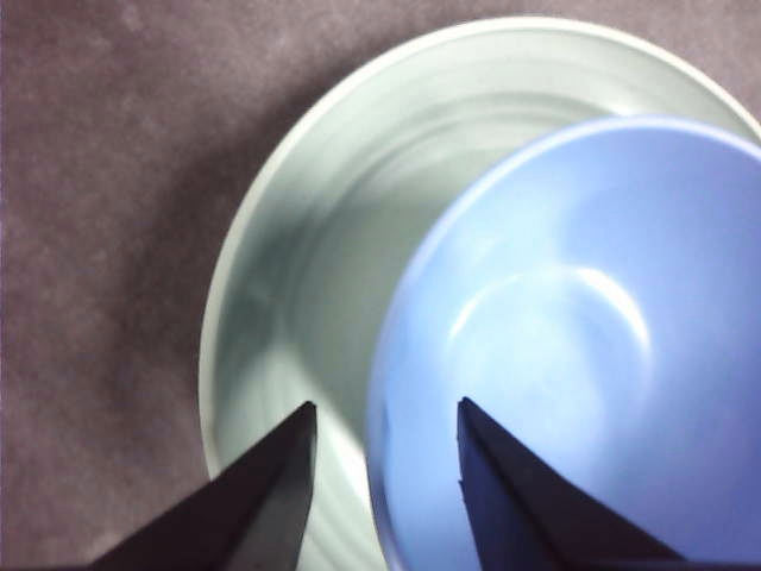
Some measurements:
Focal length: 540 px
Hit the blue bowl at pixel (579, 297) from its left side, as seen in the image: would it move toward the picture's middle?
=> no
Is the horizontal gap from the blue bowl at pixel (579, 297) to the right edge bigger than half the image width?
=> no
